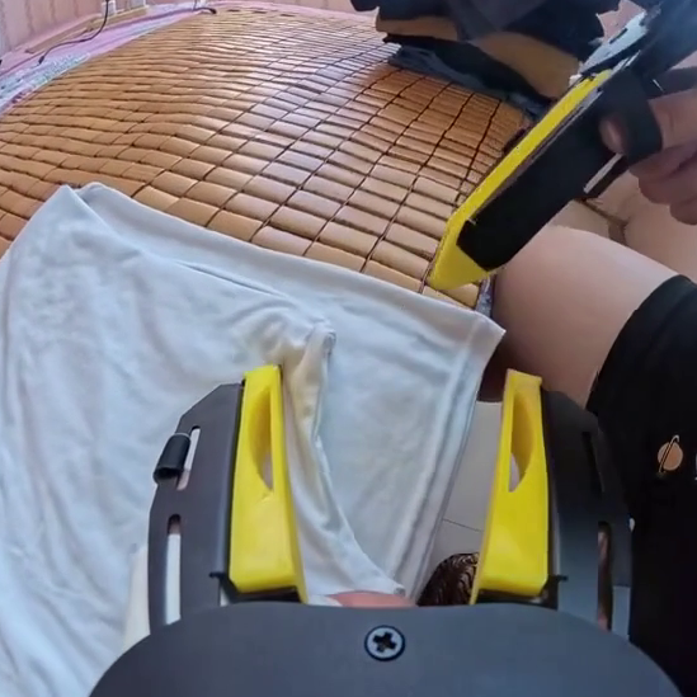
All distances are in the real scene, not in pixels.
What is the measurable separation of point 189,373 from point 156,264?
0.086 metres

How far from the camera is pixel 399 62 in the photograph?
0.451 m

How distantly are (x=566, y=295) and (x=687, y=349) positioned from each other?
90 mm

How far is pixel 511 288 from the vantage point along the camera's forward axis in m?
0.252

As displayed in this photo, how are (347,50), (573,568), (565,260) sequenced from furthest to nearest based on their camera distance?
(347,50) > (565,260) > (573,568)

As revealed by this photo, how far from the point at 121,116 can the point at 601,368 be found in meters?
0.541

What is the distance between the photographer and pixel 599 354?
18.0 cm

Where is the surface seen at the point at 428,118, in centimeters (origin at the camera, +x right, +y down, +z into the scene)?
(8.4, -26.7, 35.9)

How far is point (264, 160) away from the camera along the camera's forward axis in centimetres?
28.5

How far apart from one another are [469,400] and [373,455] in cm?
6.7

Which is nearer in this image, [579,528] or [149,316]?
[579,528]

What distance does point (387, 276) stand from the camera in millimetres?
230

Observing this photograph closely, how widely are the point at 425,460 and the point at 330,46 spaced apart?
66.0 centimetres

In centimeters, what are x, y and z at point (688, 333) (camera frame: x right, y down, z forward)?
(18.6, -1.1, 13.9)

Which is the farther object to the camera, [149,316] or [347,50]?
[347,50]

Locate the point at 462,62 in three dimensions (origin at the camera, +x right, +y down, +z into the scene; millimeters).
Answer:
(153, -429, 417)

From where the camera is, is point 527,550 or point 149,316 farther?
point 149,316

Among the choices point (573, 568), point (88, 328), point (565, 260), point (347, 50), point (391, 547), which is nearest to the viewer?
point (573, 568)

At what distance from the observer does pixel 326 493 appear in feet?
0.512

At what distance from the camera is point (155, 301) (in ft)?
0.652

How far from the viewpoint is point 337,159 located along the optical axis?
0.295 meters

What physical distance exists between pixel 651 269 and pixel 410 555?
23.5 cm

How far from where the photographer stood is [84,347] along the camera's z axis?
18.0cm
